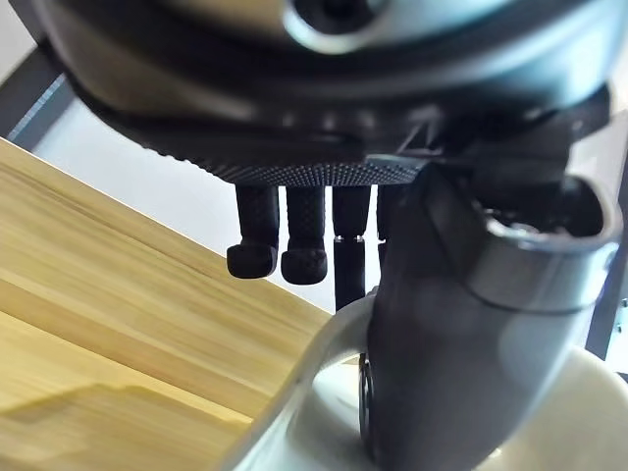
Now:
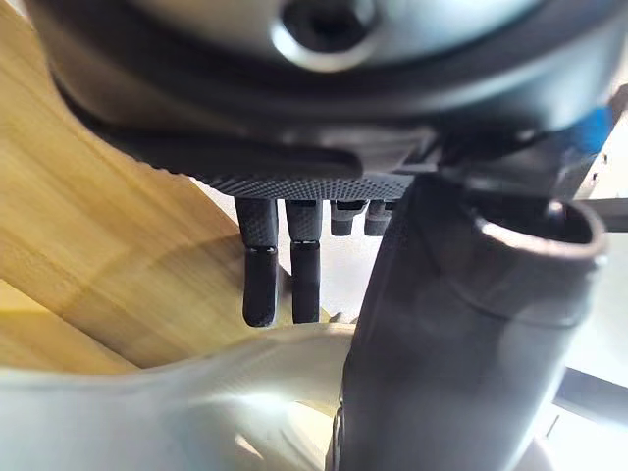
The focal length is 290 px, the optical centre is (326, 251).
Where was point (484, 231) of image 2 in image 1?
moved
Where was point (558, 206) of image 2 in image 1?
moved
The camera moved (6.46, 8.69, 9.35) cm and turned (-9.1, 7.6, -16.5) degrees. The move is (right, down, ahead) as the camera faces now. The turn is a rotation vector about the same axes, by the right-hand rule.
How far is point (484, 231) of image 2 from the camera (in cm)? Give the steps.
Same point in image 1: it moved, so can't triangulate
Estimated depth ≈ 4.8 cm
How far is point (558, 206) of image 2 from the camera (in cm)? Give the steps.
Same point in image 1: it moved, so can't triangulate
Estimated depth ≈ 4.8 cm
